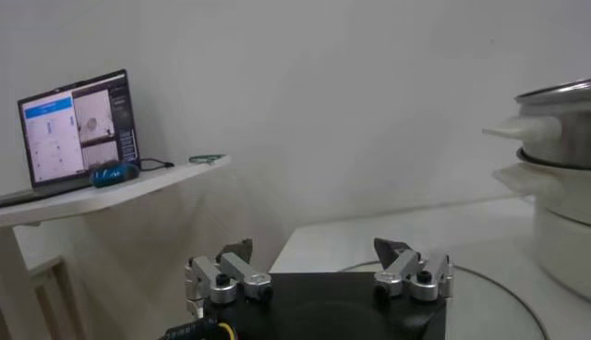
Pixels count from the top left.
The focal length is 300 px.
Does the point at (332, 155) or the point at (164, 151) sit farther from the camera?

the point at (164, 151)

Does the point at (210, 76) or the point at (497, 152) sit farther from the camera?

the point at (210, 76)

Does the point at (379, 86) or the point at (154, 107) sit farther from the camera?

the point at (154, 107)

